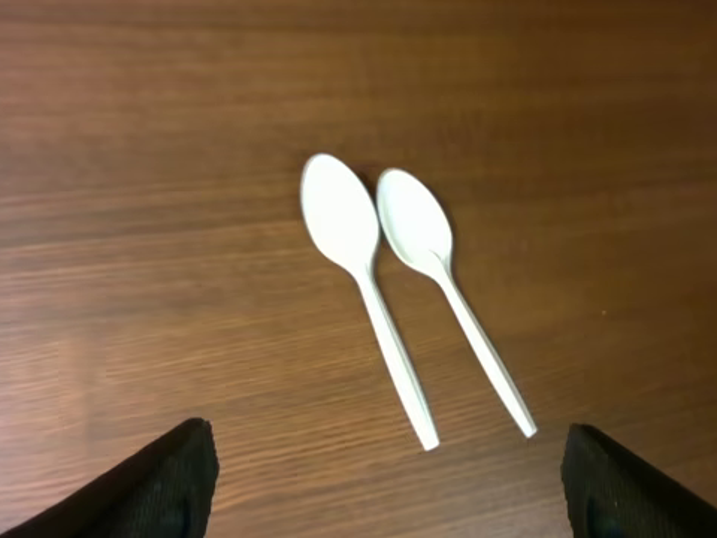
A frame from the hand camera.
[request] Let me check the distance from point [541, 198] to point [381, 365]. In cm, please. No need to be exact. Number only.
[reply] 14
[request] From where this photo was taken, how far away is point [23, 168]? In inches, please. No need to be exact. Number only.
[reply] 10
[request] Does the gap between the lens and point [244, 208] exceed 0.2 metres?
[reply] Yes.
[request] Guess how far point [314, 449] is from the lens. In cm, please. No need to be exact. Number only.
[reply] 25
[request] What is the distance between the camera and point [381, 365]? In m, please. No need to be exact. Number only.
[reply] 0.26
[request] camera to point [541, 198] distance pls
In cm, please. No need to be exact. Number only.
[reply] 30
